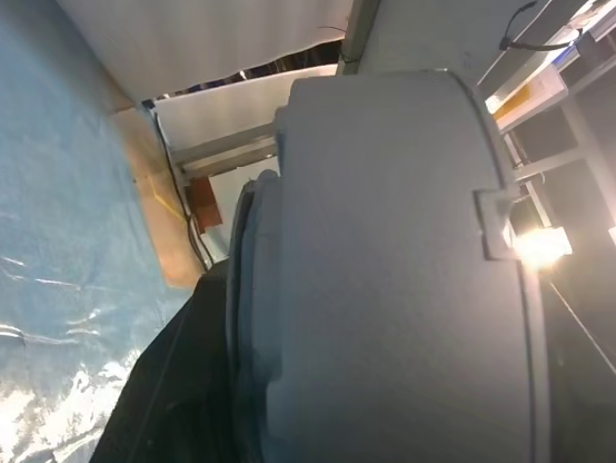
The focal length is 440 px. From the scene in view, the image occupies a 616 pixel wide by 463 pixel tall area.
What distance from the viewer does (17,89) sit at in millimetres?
341

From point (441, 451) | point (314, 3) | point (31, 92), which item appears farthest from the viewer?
point (314, 3)

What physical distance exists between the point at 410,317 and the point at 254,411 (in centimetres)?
2.8

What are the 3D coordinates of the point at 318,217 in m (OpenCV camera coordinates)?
(0.002, -0.002, 0.065)

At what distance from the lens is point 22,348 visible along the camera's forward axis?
22.9cm

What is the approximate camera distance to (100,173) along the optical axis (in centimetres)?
48.1

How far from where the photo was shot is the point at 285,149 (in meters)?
0.069

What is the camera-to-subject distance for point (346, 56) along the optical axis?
2.821 ft

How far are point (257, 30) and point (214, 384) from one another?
79.8 cm

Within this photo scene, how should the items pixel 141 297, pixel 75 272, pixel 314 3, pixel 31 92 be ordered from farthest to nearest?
pixel 314 3 > pixel 141 297 > pixel 31 92 > pixel 75 272

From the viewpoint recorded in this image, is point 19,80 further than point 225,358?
Yes

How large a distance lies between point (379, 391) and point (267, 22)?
0.791 metres

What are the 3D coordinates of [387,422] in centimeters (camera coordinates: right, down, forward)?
(1.1, 2.6, 6.0)

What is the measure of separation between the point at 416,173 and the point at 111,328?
1.138 ft

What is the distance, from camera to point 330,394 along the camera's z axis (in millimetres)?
61

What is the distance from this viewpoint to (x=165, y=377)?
0.062 metres

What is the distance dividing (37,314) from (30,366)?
0.036 meters

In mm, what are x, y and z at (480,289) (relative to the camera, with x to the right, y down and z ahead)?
(24, 8, 62)

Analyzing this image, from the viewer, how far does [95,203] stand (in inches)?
16.74

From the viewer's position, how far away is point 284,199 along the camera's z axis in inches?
2.58

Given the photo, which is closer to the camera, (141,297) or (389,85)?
(389,85)

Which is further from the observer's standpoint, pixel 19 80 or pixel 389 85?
pixel 19 80

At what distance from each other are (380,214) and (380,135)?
1.4cm
